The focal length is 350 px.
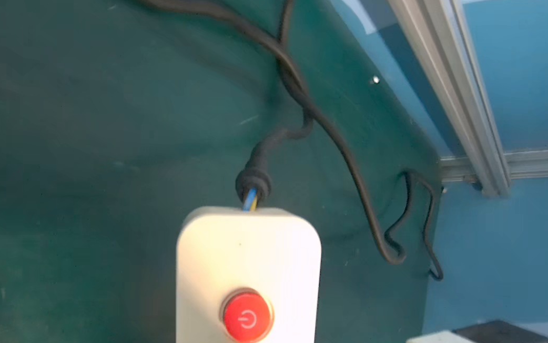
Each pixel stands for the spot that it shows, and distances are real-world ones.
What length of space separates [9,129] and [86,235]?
51mm

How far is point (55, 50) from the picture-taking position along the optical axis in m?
0.153

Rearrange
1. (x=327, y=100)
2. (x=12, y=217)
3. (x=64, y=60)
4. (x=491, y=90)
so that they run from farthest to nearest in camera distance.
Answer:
(x=491, y=90) → (x=327, y=100) → (x=64, y=60) → (x=12, y=217)

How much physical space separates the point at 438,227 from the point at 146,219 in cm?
65.3

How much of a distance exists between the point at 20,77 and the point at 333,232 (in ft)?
0.942

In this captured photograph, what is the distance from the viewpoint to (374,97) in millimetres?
441

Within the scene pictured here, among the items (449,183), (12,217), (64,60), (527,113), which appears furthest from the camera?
(449,183)

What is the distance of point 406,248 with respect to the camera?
1.790 ft

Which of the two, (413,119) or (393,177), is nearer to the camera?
(393,177)

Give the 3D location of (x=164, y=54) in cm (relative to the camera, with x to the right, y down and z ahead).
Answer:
(-6.1, -5.7, 20.1)

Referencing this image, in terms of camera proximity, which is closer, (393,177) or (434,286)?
(393,177)

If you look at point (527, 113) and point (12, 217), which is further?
point (527, 113)

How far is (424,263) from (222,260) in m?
0.591

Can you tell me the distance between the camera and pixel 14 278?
5.00 inches

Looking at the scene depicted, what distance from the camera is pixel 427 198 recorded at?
629 millimetres

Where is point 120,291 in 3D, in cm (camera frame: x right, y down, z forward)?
(-7.9, 5.7, 16.5)

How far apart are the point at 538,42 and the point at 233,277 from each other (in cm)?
42.4

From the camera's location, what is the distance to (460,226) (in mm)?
697

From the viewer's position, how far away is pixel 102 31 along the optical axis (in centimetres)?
17.3

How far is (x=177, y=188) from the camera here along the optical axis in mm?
202

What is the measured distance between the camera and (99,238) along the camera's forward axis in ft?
0.522

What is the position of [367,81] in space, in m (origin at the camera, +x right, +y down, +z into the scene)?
(0.094, -0.082, 0.423)

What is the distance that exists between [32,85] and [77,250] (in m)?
0.068
